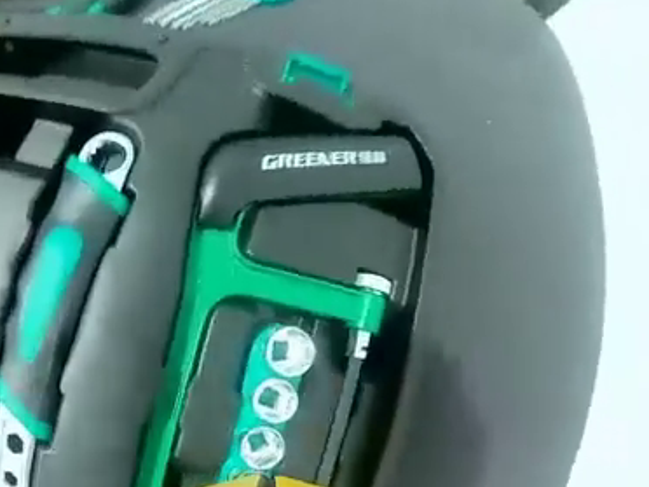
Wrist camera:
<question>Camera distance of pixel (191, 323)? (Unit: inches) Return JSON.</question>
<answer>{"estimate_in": 4.5}</answer>
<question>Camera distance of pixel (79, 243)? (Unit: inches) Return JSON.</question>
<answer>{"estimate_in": 4.0}</answer>
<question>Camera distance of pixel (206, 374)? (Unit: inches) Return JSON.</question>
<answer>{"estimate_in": 4.4}</answer>
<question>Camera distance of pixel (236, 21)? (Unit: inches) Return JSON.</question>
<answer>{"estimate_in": 7.7}</answer>
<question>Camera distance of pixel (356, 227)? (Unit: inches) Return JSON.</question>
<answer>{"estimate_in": 5.8}</answer>
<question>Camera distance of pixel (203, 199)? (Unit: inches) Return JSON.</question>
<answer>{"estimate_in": 4.9}</answer>
